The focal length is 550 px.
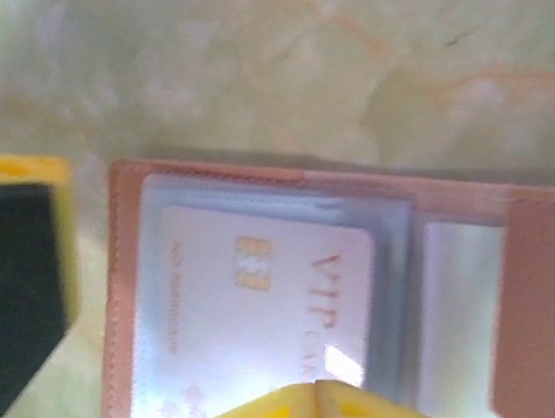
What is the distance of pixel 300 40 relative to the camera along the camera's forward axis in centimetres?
12.6

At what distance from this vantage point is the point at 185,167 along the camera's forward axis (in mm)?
144

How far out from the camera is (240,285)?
0.434ft

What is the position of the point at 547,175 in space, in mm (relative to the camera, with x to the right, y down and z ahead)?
(51, -6, 102)

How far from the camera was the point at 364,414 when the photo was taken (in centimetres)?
7.8

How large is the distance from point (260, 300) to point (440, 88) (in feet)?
0.20

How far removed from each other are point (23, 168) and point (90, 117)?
0.155 ft

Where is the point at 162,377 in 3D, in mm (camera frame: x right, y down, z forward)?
(-30, 45, 150)

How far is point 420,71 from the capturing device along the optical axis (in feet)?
0.37

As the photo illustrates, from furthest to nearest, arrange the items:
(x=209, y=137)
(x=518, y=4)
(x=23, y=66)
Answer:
(x=23, y=66) > (x=209, y=137) > (x=518, y=4)

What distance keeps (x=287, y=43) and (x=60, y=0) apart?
0.259 ft

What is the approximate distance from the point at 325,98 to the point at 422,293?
47mm

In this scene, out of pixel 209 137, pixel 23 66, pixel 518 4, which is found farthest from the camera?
pixel 23 66

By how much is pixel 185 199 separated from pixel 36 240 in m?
0.04

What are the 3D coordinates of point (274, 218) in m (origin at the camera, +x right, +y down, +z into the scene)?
(0.000, 0.002, 0.125)

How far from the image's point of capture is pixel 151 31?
5.81 inches

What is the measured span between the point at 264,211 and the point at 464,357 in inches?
2.09

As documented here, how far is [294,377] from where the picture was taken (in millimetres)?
127

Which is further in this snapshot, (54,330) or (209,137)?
(209,137)

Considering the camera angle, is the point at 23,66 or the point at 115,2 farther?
the point at 23,66

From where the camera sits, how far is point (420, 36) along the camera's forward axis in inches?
4.42

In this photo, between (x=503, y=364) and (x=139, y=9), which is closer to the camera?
(x=503, y=364)

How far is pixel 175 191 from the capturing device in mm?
145
